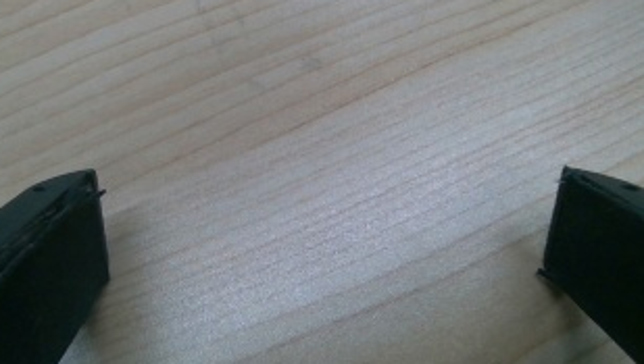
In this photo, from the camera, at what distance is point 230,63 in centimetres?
11.8

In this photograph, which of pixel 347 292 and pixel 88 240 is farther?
pixel 347 292

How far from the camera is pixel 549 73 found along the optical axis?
124mm

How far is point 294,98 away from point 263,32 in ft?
0.078

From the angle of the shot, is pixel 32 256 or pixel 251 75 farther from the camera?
pixel 251 75

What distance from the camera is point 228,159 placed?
10.7cm

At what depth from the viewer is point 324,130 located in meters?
0.112

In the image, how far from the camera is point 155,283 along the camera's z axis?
9.5cm

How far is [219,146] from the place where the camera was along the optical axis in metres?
0.108

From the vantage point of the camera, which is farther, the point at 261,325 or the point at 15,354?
the point at 261,325

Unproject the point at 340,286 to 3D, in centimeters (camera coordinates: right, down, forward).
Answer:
(0.4, 2.2, 9.8)

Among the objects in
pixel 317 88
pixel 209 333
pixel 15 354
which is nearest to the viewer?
pixel 15 354

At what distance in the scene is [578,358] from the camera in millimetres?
96

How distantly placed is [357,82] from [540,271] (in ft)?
0.200

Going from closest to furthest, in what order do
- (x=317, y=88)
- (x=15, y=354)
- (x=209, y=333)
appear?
(x=15, y=354), (x=209, y=333), (x=317, y=88)

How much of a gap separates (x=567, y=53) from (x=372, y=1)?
0.180 feet

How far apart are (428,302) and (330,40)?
0.072 meters

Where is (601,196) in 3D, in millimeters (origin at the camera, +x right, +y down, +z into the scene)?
(46, 2, 79)

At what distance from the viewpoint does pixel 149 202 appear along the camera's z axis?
102 mm

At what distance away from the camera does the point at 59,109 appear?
109 millimetres

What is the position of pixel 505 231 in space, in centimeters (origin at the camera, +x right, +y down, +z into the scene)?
(4.0, 1.1, 10.5)

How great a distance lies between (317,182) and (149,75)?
5.3 centimetres
